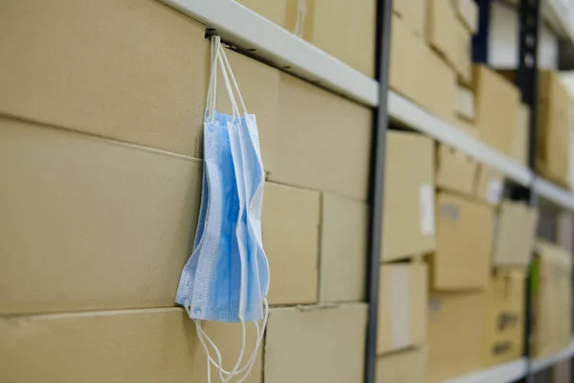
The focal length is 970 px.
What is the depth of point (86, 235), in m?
0.813
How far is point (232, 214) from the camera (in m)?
0.898
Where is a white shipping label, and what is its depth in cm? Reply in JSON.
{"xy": [400, 307], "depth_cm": 120.0}
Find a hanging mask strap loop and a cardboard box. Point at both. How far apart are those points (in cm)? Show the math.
Hanging mask strap loop: at (213, 80), depth ≈ 91.6 cm
Cardboard box: at (408, 195), depth ≈ 121.9 cm
Offset across the image ≈ 24.8 cm
Depth offset = 121.9 − 91.6 = 30.3 cm
Straight-line distance = √(offset across the image² + depth offset²) = √(24.8² + 30.3²) = 39.2 cm
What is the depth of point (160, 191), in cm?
86.8
